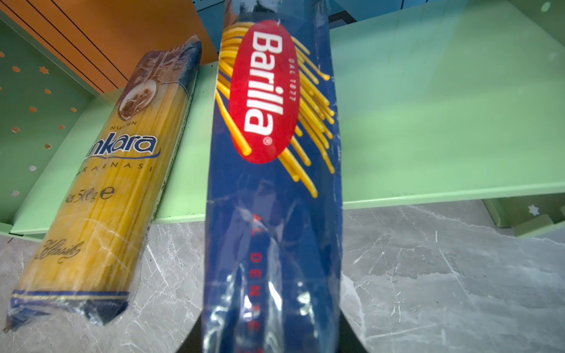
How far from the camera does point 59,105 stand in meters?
0.263

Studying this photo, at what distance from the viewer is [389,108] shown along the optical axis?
15.2 cm

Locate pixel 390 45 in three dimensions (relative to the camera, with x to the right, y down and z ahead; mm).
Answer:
(107, -109, 184)

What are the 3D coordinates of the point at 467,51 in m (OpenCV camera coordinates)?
(0.152, -0.088, 0.157)

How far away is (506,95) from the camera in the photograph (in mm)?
132

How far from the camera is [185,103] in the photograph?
0.212 metres

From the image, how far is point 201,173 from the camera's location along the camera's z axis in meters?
0.171

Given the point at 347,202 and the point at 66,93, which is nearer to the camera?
the point at 347,202

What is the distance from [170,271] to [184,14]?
14.62 inches

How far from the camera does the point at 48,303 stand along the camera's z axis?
11.2cm

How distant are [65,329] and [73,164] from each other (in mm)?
224

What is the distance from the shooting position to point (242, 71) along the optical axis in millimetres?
90

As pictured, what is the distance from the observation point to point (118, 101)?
0.206 metres

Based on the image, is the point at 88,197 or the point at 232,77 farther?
the point at 88,197

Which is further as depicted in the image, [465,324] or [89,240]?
[465,324]

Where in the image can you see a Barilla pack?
[272,189]

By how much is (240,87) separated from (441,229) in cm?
25.0

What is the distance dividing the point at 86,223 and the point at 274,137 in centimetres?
14.4
